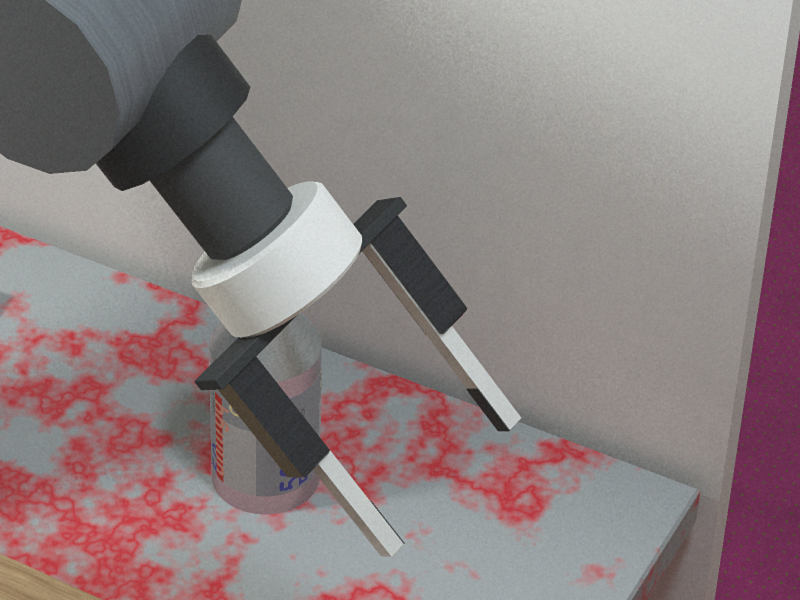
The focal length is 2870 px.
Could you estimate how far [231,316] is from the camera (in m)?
1.296

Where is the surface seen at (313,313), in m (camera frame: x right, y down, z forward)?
(-0.053, 0.008, 1.775)

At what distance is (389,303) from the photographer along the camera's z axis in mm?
1737

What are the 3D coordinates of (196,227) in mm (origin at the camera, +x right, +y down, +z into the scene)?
(-91, -33, 1290)

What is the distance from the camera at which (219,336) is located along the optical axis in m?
1.610

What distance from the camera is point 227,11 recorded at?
128.7 centimetres

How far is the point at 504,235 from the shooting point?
165.8 centimetres

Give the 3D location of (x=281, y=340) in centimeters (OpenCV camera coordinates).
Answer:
(-6.6, 2.3, 159.5)

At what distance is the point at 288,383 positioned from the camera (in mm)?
1601

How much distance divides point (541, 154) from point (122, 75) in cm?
43.6

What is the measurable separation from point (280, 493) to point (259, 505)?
0.050ft

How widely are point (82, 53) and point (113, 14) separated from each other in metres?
0.022

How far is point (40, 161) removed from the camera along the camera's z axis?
126.2 centimetres

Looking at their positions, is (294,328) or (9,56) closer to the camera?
(9,56)

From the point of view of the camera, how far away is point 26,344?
5.803ft

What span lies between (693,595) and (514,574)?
6.81 inches

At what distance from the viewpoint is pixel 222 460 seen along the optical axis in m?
1.652

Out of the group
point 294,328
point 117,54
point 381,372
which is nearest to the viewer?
point 117,54

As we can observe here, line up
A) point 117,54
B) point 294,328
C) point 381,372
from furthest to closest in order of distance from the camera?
1. point 381,372
2. point 294,328
3. point 117,54

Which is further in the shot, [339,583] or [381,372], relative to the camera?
[381,372]

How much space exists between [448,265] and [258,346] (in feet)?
1.347

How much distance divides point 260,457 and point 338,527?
66 mm
